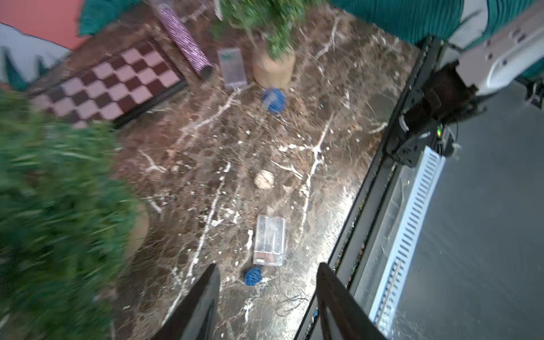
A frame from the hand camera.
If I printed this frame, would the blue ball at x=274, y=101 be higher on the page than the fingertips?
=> yep
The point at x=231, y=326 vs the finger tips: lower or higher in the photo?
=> lower
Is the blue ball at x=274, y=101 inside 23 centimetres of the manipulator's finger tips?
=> nope
